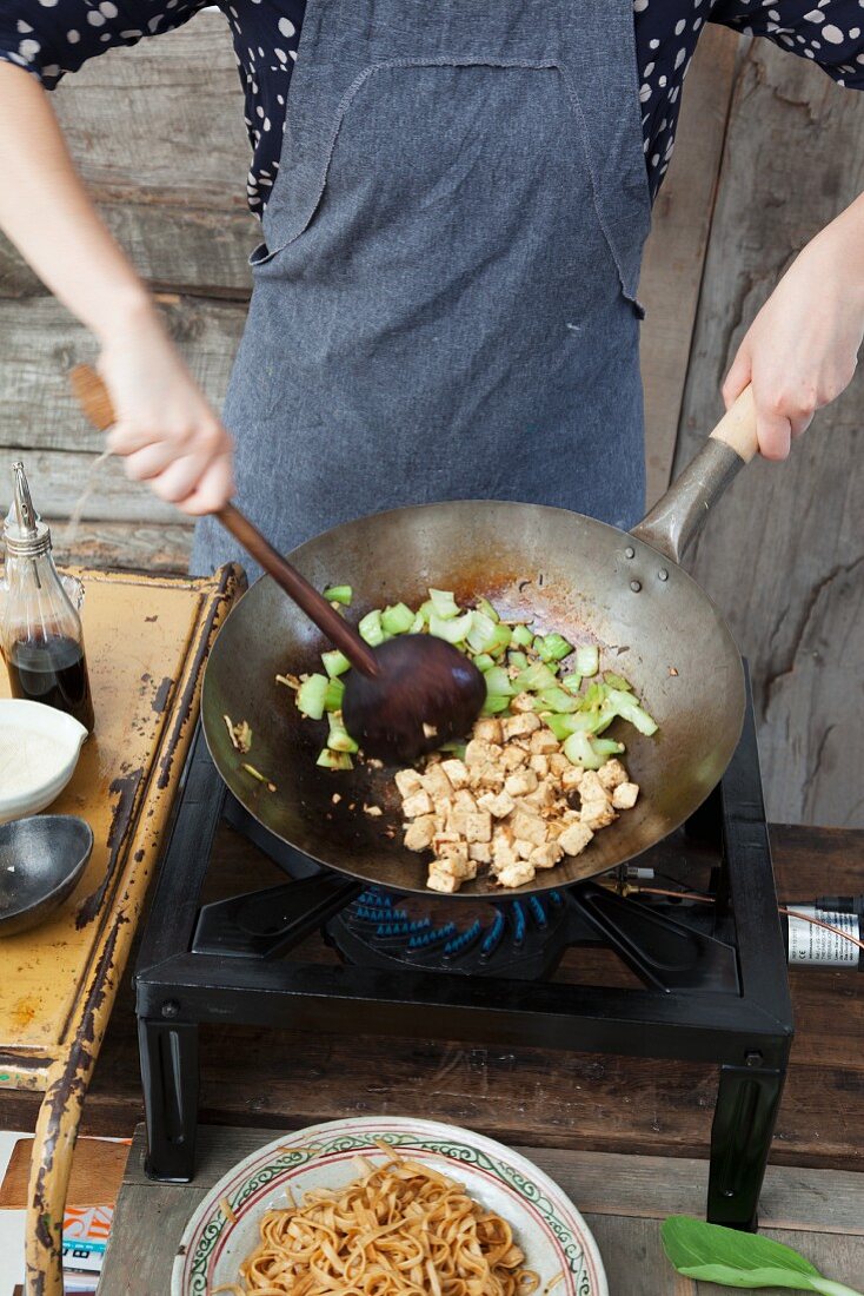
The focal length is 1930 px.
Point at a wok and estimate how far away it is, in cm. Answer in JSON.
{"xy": [520, 587], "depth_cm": 137.1}
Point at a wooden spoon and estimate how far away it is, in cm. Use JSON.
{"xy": [385, 675], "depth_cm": 125.5}
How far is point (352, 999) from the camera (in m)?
1.15
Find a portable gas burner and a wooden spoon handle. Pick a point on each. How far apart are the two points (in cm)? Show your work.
Portable gas burner: pixel (484, 964), depth ~ 118.9 cm
Wooden spoon handle: pixel (246, 539), depth ~ 118.2 cm
Difference in the image plane ~ 30.0 cm
Depth difference = 118.9 - 118.2 = 0.7 cm
Total distance = sqrt(difference in the image plane**2 + depth difference**2) = sqrt(30.0**2 + 0.7**2) = 30.0 cm
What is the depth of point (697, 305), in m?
1.81
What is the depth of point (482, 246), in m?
1.43
